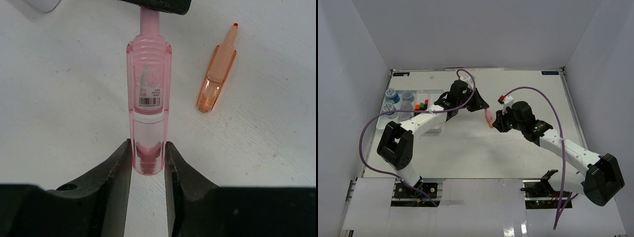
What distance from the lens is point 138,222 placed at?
0.923ft

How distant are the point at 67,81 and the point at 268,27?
27.9cm

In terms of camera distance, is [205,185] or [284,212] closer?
[284,212]

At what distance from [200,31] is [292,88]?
0.133m

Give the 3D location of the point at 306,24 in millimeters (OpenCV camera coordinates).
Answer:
(179, -114, 266)

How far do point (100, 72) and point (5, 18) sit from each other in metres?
0.197

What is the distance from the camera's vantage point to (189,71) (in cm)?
28.9

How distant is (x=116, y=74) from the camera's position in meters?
0.309

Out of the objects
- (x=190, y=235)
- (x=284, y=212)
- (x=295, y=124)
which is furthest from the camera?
(x=295, y=124)

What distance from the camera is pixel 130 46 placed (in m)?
0.130

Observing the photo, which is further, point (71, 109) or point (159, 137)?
point (71, 109)

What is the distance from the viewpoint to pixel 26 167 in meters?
0.322

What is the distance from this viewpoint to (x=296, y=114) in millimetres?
257

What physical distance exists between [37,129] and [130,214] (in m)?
0.182

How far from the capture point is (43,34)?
341 mm

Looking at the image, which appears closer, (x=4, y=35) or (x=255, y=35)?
(x=255, y=35)

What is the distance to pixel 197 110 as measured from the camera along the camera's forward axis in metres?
0.281

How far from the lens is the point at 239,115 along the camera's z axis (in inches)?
10.65

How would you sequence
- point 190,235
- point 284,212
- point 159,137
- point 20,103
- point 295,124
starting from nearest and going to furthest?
point 284,212, point 190,235, point 159,137, point 295,124, point 20,103

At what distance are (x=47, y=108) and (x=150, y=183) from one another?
0.611 feet

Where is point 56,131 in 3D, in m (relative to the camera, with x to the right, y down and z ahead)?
(-0.147, 0.018, 0.319)

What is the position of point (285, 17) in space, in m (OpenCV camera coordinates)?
(0.157, -0.125, 0.272)

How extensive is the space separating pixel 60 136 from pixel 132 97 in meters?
0.225
